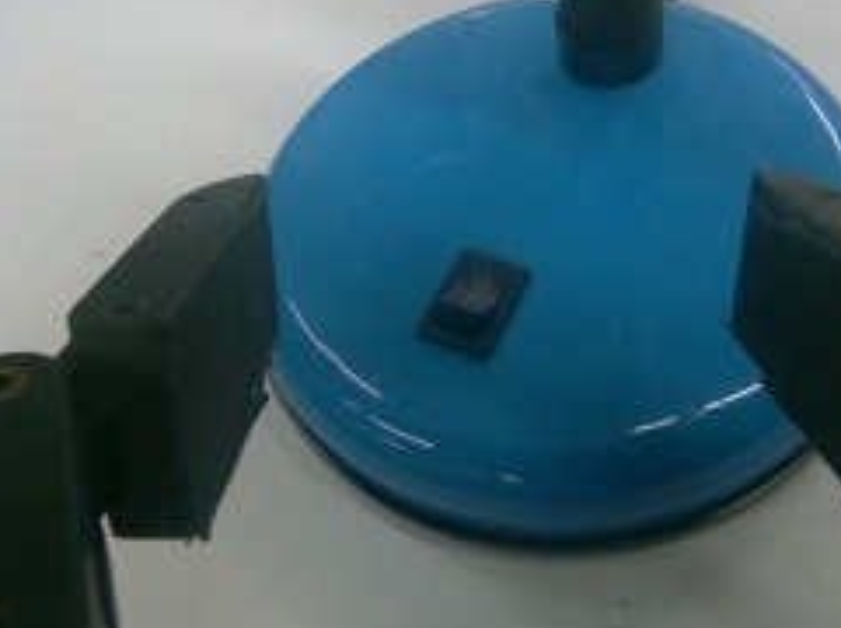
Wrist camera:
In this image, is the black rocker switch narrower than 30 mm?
Yep.

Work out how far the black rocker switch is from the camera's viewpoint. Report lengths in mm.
145 mm.

